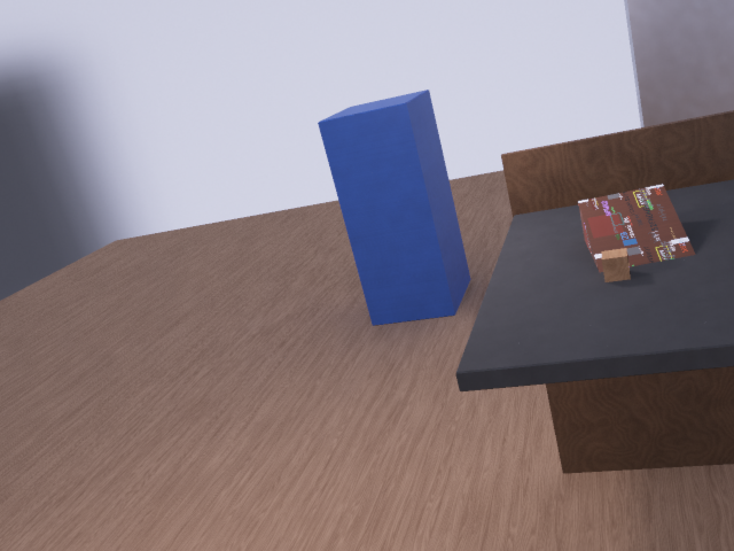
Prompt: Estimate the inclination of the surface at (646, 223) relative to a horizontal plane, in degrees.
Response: 22

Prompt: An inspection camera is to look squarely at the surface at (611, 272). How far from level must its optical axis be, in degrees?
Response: 0

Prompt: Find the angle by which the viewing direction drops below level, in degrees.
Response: 17

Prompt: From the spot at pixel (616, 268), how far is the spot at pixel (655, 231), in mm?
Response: 147

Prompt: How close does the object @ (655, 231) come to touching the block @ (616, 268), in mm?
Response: 10

